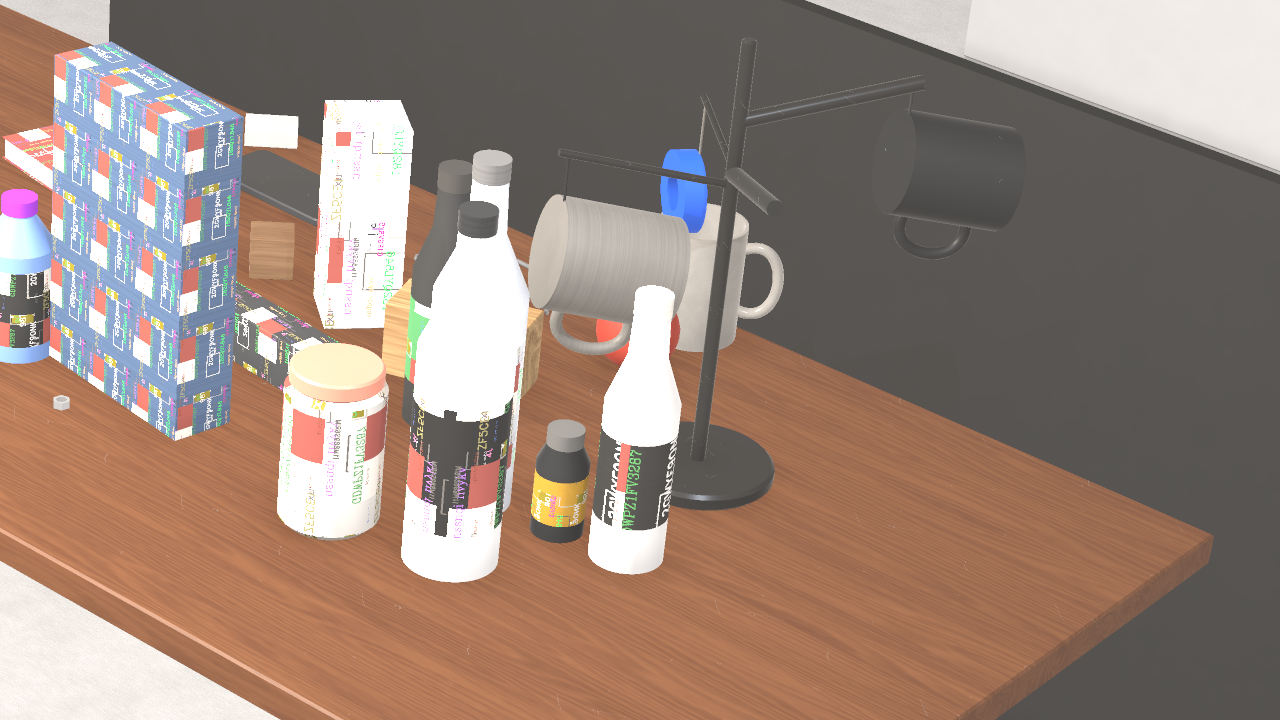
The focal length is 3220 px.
I'm wondering whether the box near (361, 211) is less wide than 0.12 feet. True or false? false
